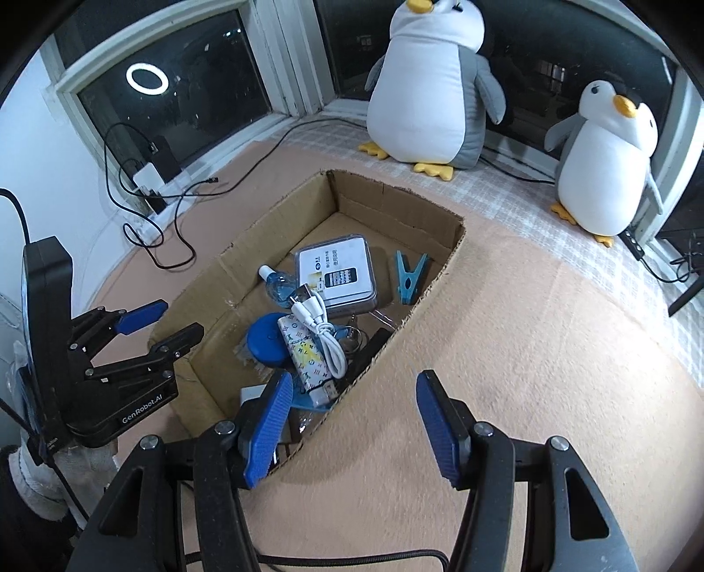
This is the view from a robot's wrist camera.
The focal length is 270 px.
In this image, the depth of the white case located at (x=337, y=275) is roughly 23.4 centimetres.
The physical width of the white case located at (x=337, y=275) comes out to 6.6 centimetres.
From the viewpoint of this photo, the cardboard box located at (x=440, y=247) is 24.5 centimetres away.
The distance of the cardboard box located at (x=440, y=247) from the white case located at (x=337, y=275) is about 10.2 centimetres.
